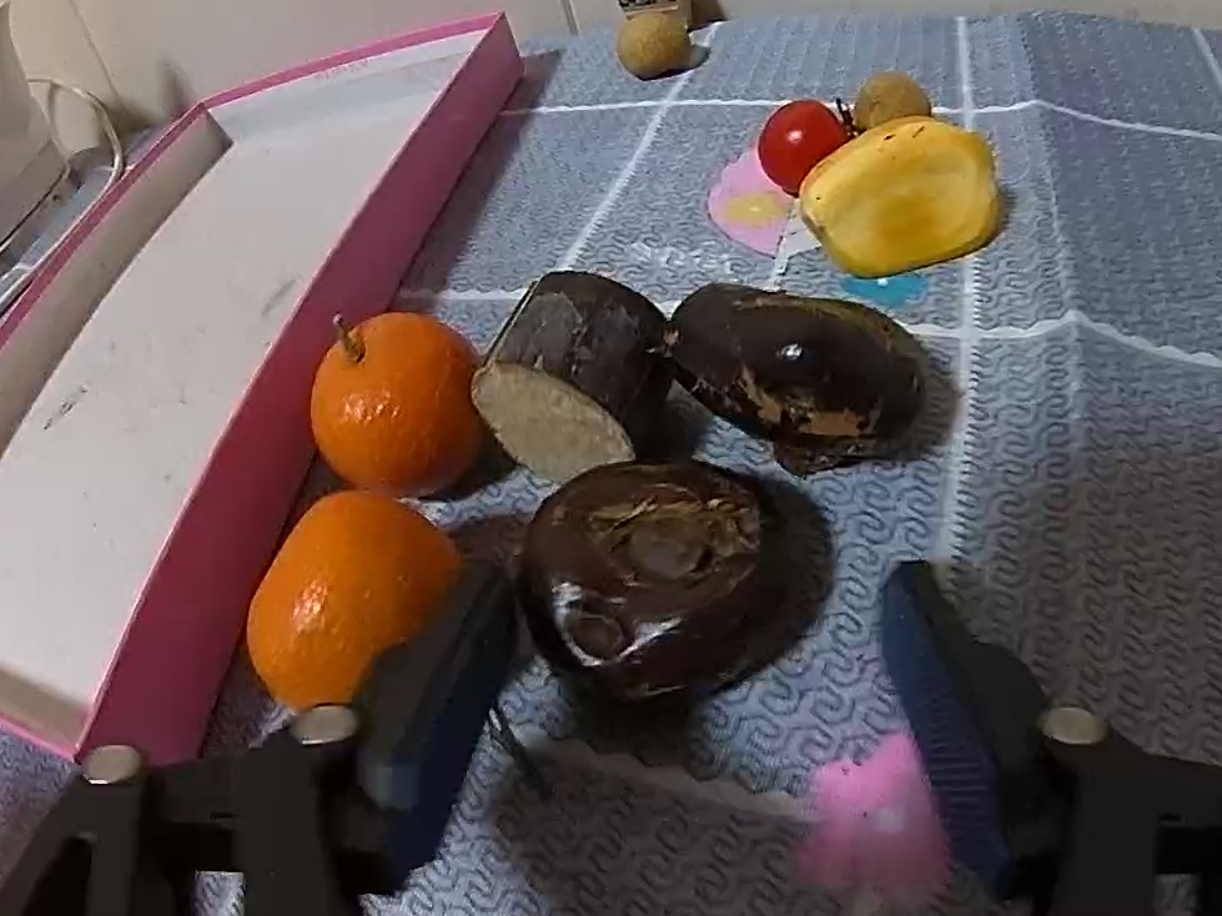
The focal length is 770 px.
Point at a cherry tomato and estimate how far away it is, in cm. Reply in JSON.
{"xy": [805, 130], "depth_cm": 19.8}
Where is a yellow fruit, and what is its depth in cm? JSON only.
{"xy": [909, 197], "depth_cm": 17.7}
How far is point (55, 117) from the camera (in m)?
0.459
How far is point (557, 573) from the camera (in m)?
0.115
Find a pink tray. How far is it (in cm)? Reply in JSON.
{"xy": [76, 535], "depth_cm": 16.9}
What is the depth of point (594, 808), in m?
0.110
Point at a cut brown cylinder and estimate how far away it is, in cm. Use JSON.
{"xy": [569, 389], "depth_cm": 13.4}
